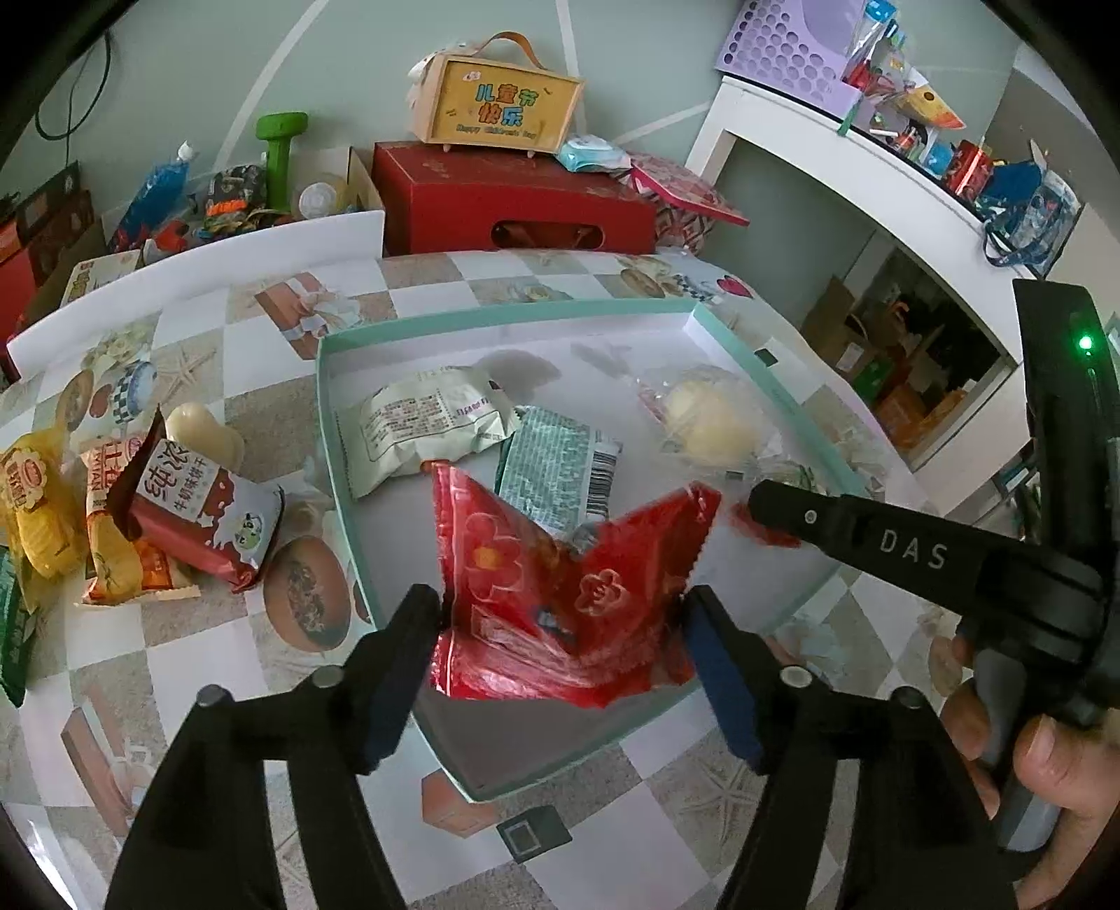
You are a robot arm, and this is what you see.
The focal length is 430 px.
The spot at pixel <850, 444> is 2.2 cm above the tabletop.
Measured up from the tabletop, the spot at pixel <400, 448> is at 2.0 cm.
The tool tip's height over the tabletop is 5.1 cm.
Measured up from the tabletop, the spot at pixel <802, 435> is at 1.8 cm.
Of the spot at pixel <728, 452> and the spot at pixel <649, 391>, the spot at pixel <649, 391> is lower.
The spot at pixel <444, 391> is 2.2 cm above the tabletop.
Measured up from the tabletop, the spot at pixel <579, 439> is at 3.1 cm.
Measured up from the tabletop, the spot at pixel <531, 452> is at 2.9 cm.
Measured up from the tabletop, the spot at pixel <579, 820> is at 0.0 cm.
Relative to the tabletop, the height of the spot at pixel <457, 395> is 2.4 cm.
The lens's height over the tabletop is 17.5 cm.
